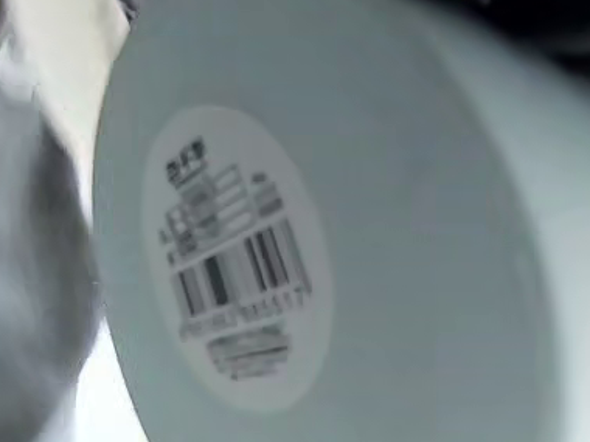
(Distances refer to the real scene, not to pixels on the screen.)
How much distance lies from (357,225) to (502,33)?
30 mm

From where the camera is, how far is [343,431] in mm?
59

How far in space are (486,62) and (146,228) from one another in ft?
0.184

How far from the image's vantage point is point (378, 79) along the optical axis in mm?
51

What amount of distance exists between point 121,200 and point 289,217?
0.036 m

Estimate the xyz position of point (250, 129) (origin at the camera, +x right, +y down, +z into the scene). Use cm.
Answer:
(-0.6, -1.2, 6.3)

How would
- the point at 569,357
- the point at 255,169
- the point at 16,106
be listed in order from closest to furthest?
the point at 569,357, the point at 255,169, the point at 16,106

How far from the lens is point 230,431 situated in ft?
0.238

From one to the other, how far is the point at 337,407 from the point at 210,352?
0.92 inches

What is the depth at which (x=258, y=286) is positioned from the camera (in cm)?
6.5

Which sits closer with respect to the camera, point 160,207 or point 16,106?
point 160,207

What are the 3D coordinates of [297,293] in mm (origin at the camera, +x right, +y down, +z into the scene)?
(0, 9, 61)

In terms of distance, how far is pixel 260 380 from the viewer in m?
0.068

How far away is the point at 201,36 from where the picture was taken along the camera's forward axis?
67 mm

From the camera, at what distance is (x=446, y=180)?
1.88 inches

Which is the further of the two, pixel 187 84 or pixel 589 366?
pixel 187 84

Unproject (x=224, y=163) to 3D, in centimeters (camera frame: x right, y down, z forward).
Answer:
(-0.9, -0.8, 6.7)

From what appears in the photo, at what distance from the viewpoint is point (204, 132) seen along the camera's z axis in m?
0.068

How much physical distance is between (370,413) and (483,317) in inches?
0.75

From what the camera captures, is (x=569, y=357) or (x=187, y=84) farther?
(x=187, y=84)

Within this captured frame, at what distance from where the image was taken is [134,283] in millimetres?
84

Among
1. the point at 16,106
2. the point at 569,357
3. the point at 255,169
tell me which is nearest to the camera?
the point at 569,357

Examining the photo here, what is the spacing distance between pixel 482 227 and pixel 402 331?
0.015 m
